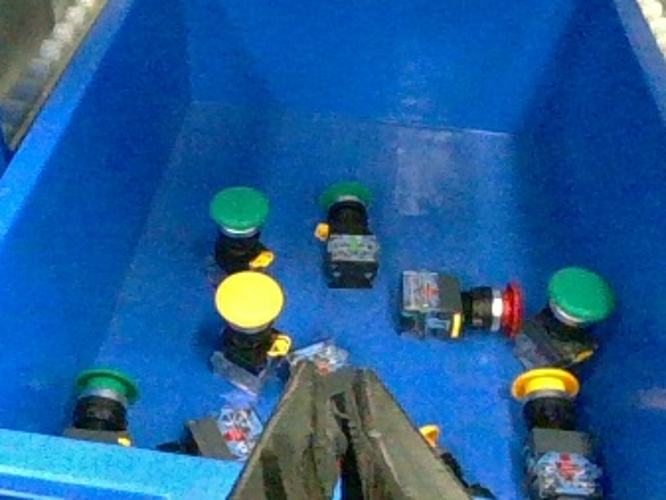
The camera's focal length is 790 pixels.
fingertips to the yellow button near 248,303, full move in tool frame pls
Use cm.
left 1.6 / down 20.0 / forward 28.5

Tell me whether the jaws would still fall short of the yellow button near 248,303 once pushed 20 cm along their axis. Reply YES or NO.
YES

